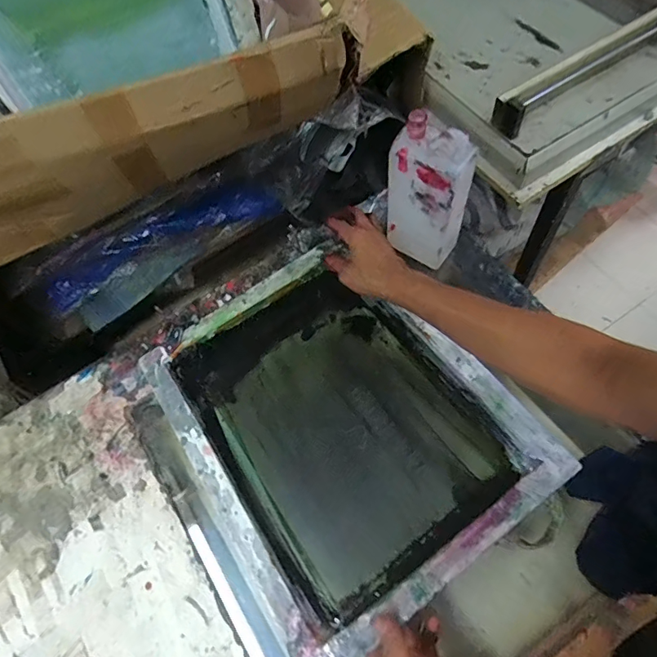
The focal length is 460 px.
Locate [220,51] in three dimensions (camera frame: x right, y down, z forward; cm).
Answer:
(-15.3, -39.5, 68.8)

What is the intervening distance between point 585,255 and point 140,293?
4.361ft

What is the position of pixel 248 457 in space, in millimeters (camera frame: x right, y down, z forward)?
(-101, 165, 585)

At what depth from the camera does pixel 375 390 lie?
599mm

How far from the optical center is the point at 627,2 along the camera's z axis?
0.86 meters

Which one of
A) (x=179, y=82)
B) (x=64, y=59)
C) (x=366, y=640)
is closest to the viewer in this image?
(x=366, y=640)

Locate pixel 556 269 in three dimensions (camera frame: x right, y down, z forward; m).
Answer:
(0.729, -0.186, 1.455)

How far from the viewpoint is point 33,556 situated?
58.0cm

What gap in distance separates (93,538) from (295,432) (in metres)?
0.28

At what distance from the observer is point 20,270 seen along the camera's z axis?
0.83 metres

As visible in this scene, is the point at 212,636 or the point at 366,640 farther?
the point at 212,636

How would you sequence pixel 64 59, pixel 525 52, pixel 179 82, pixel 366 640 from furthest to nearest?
1. pixel 525 52
2. pixel 64 59
3. pixel 179 82
4. pixel 366 640

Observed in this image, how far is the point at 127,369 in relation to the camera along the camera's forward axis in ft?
2.22

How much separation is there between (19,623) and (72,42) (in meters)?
0.71

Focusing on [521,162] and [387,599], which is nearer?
[387,599]

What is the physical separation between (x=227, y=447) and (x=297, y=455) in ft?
0.30

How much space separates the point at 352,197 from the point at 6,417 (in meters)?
0.70

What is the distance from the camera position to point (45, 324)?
0.88 meters

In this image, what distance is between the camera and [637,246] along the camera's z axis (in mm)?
1525

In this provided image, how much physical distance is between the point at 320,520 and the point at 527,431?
26.0cm

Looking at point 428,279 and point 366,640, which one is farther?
point 428,279

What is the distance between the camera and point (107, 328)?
93.1cm

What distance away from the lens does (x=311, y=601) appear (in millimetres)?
486
